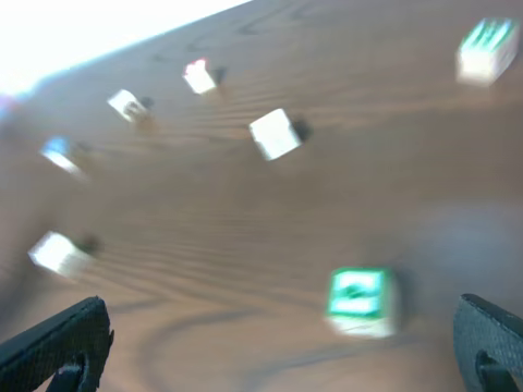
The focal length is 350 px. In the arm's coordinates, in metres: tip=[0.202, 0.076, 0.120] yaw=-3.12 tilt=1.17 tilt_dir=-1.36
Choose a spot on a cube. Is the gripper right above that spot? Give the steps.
Cube: at (272, 131)
Going straight down, the gripper lands: below the picture
Gap right in the picture ≈ -0.049 m
Gap up in the picture ≈ 0.213 m
Picture right, in the arm's axes = (cos(yaw), sin(yaw)) = (cos(-3.12), sin(-3.12)) = (-1.000, -0.022)
Picture up, in the arm's axes = (-sin(yaw), cos(yaw)) = (0.022, -1.000)
Move = gap right · picture right + gap up · picture up = -0.049 · (-1.000, -0.022) + 0.213 · (0.022, -1.000) = (0.054, -0.212) m
Target = tip + move = (0.202, 0.076) + (0.054, -0.212) = (0.256, -0.136) m
Length of the move = √(0.054² + (-0.212)²) = 0.219 m
Lined up (within 0.02 m)? 0.219 ≥ 0.02, so no
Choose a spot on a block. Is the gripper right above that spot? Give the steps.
Block: at (488, 49)
Going straight down, the gripper lands: below the picture
Gap right in the picture ≈ 0.131 m
Gap up in the picture ≈ 0.222 m
Picture right, in the arm's axes = (cos(yaw), sin(yaw)) = (cos(-3.12), sin(-3.12)) = (-1.000, -0.022)
Picture up, in the arm's axes = (-sin(yaw), cos(yaw)) = (0.022, -1.000)
Move = gap right · picture right + gap up · picture up = 0.131 · (-1.000, -0.022) + 0.222 · (0.022, -1.000) = (-0.126, -0.225) m
Target = tip + move = (0.202, 0.076) + (-0.126, -0.225) = (0.076, -0.149) m
Length of the move = √((-0.126)² + (-0.225)²) = 0.258 m
Lined up (within 0.02 m)? 0.258 ≥ 0.02, so no
